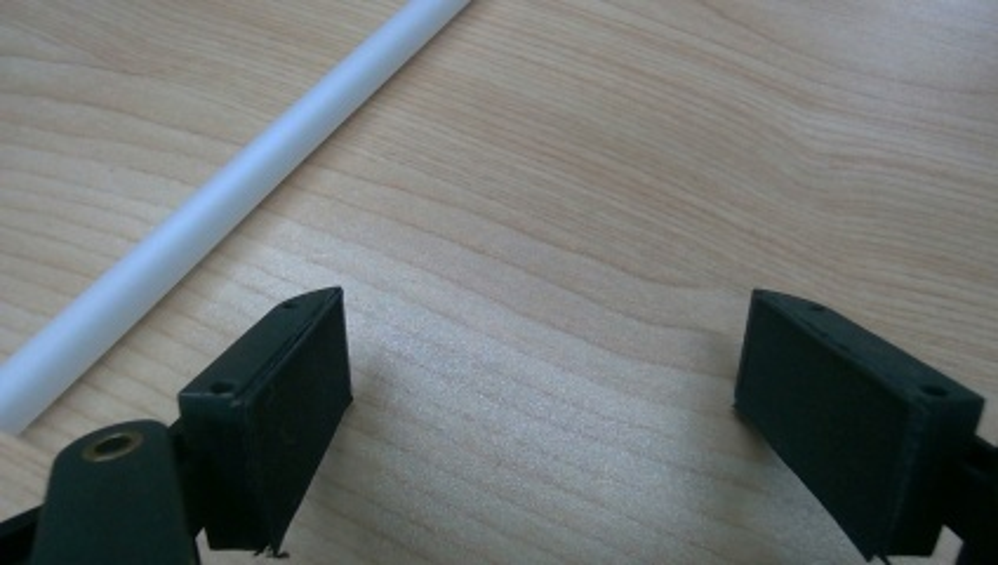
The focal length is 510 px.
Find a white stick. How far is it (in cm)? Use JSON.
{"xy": [95, 321], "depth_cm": 10.5}
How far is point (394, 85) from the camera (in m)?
0.140
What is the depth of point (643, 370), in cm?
10.5
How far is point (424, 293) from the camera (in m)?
0.114
